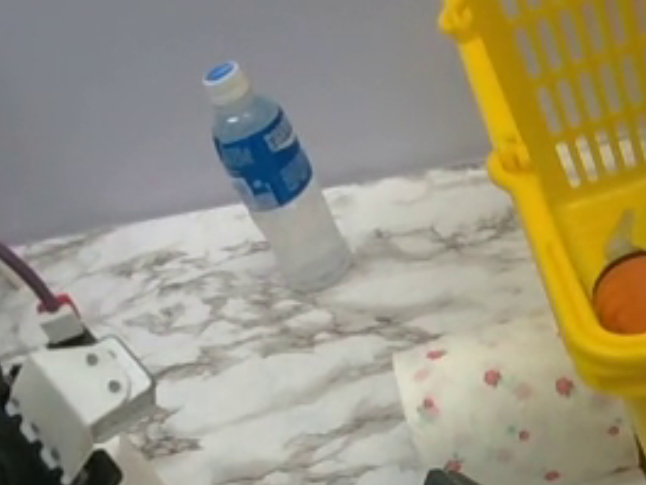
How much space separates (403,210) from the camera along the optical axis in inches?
35.30

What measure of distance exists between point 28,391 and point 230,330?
388mm

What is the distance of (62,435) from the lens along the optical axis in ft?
1.513

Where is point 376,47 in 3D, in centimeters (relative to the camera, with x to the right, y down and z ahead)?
(4.3, -16.6, 87.2)

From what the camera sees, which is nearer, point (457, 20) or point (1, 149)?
point (457, 20)

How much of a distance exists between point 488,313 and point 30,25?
0.522m

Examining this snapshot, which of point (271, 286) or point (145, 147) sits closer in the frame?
point (271, 286)

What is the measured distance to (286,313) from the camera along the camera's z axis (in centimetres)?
84.1

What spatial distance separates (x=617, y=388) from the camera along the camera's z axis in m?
0.360

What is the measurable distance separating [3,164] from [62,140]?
9.3cm

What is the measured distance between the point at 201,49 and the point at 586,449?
53.5cm

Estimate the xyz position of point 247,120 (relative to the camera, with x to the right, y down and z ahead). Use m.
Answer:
(-0.061, -0.093, 0.763)

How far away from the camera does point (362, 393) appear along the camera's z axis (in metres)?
0.731

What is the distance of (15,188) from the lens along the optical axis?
3.538 feet

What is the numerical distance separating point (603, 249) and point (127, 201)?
20.70 inches

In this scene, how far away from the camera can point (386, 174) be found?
952 millimetres

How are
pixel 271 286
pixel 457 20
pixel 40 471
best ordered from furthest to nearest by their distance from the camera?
pixel 271 286, pixel 457 20, pixel 40 471

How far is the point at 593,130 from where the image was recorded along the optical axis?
0.773 meters

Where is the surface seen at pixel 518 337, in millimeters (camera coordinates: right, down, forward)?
(110, 56, 567)

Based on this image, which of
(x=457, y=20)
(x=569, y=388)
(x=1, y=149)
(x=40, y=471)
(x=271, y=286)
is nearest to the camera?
(x=40, y=471)

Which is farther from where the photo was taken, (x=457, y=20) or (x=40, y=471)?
(x=457, y=20)

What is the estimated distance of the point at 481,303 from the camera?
2.499 ft

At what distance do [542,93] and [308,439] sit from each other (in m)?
0.310
